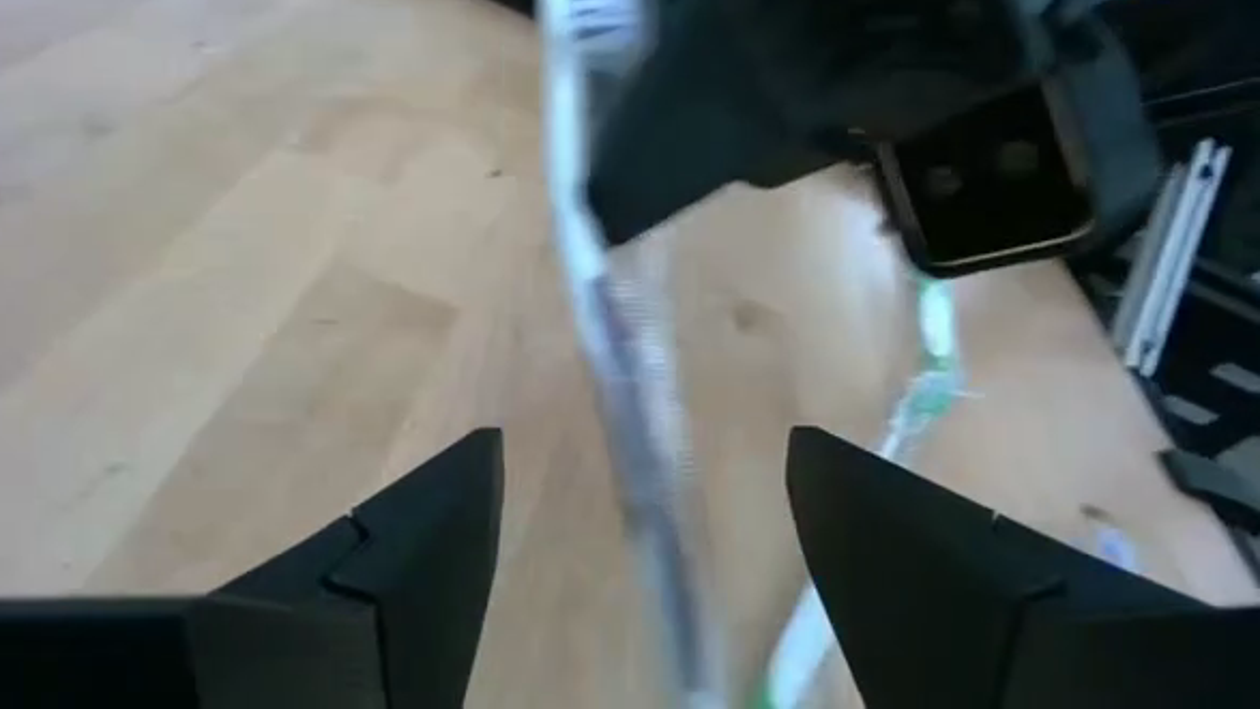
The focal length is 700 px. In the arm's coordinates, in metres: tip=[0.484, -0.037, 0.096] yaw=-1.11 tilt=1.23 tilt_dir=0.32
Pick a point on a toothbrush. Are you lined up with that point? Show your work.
Toothbrush: at (606, 301)
Spot straight below the gripper: (641, 451)
Gap right in the picture ≈ -0.012 m
Gap up in the picture ≈ 0.016 m
Picture right, in the arm's axes = (cos(yaw), sin(yaw)) = (cos(-1.11), sin(-1.11)) = (0.445, -0.896)
Picture up, in the arm's axes = (-sin(yaw), cos(yaw)) = (0.896, 0.445)
Move = gap right · picture right + gap up · picture up = -0.012 · (0.445, -0.896) + 0.016 · (0.896, 0.445) = (0.009, 0.018) m
Goal = tip + move = (0.484, -0.037) + (0.009, 0.018) = (0.493, -0.019) m
Length of the move = √(0.009² + 0.018²) = 0.02012 m
Lined up (within 0.02 m)? 0.02012 ≥ 0.02, so no
